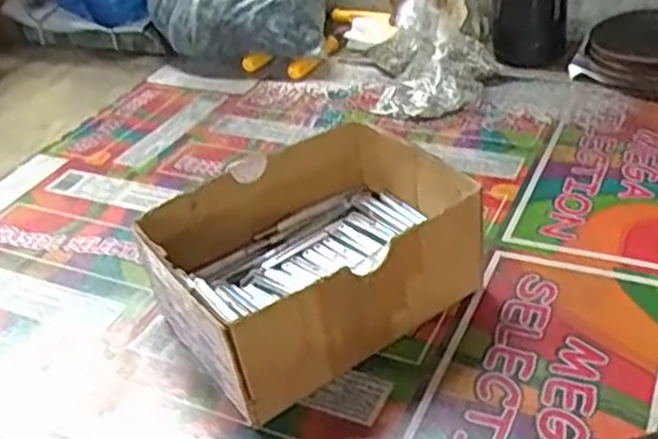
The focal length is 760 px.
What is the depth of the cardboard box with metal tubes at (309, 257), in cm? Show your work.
Edges: (178, 340), (454, 168)
Actual size: about 18.4 cm
Size in pixels = sqrt((454 - 178)^2 + (340 - 168)^2) = 325 px
Depth = focal length * actual size / size in pixels = 760 * 18.4 / 325 = 43.0 cm
